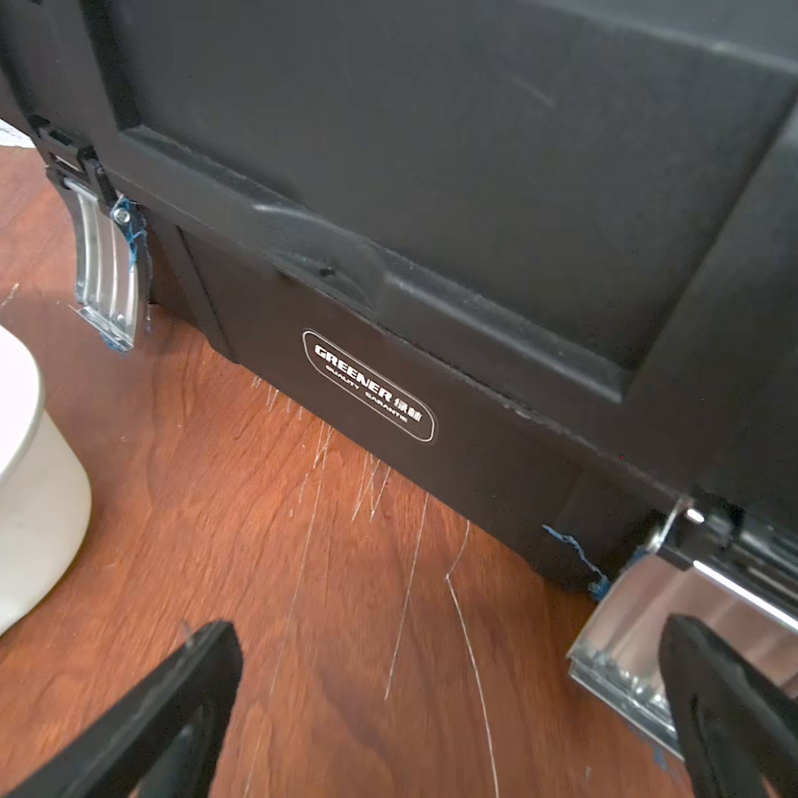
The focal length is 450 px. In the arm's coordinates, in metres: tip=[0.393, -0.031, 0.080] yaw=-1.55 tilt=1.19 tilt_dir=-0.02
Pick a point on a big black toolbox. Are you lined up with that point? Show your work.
Big black toolbox: at (527, 207)
Spot straight below the gripper: (435, 706)
Error right in the picture ≈ 0.006 m
Error up in the picture ≈ 0.053 m
Picture right, in the arm's axes = (cos(yaw), sin(yaw)) = (cos(-1.55), sin(-1.55)) = (0.021, -1.000)
Picture up, in the arm's axes = (-sin(yaw), cos(yaw)) = (1.000, 0.021)
Move = error right · picture right + error up · picture up = 0.006 · (0.021, -1.000) + 0.053 · (1.000, 0.021) = (0.053, -0.005) m
Goal = tip + move = (0.393, -0.031) + (0.053, -0.005) = (0.446, -0.036) m
Length of the move = √(0.053² + (-0.005)²) = 0.053 m
Lined up (within 0.02 m)? 0.053 ≥ 0.02, so no
